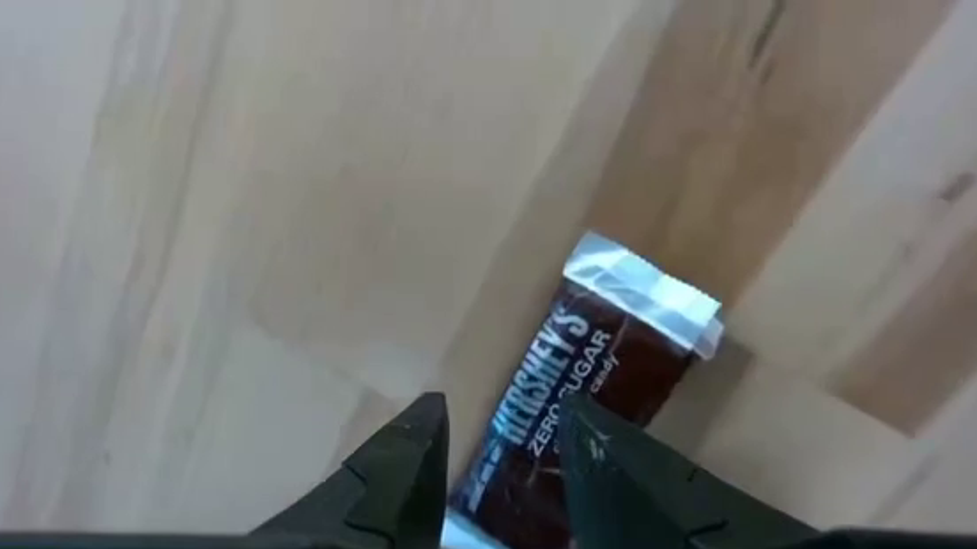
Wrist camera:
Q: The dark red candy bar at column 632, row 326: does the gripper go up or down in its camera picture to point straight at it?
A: up
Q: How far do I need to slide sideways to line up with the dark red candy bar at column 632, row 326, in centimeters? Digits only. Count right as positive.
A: 2.3
